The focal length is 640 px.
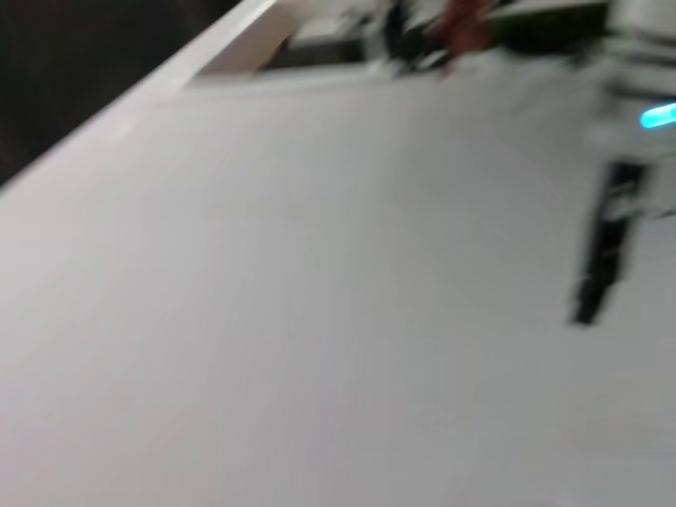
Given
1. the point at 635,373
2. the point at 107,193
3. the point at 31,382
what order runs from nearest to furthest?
the point at 635,373, the point at 31,382, the point at 107,193

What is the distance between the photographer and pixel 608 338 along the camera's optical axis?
0.371 m

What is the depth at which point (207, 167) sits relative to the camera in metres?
0.677

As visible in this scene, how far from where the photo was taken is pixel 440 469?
337mm

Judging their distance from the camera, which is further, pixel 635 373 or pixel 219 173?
pixel 219 173

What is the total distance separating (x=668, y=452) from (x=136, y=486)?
0.943 ft

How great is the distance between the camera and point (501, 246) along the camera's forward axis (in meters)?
0.454

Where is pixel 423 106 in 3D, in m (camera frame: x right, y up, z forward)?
(0.092, 0.151, 0.647)

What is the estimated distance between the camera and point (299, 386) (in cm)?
40.8

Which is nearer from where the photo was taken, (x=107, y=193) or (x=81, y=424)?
(x=81, y=424)

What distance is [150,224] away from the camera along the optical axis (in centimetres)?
61.7

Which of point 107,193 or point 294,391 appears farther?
point 107,193

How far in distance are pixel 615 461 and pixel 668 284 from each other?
12.9cm

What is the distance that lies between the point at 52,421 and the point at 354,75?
1.637 ft

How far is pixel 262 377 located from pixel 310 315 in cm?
5.9

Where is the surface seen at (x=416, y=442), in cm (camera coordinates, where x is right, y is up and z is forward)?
(4.7, -10.2, 35.3)

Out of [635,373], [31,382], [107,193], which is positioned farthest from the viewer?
[107,193]

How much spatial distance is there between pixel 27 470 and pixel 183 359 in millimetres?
117

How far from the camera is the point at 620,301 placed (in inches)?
15.36

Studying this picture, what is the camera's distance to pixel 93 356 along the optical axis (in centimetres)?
48.7

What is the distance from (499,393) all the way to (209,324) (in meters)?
0.219

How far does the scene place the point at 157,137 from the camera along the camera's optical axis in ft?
2.539

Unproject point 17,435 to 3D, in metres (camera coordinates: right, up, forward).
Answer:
(-0.212, -0.122, 0.441)
